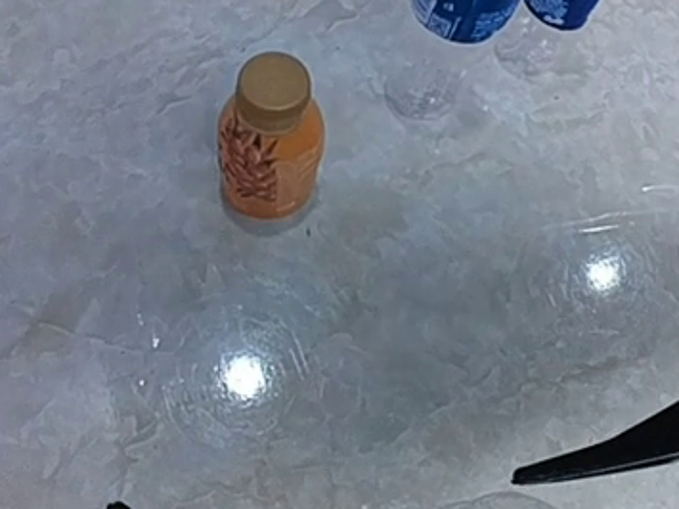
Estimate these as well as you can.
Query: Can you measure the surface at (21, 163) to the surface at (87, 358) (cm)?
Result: 14.8 cm
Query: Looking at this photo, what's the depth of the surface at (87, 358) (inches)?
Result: 15.8 in
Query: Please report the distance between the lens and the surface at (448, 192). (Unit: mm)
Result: 473 mm
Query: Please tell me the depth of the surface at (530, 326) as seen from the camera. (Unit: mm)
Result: 444 mm
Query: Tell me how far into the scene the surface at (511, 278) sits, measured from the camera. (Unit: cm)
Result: 45.5 cm
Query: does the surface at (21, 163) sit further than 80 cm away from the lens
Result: nope
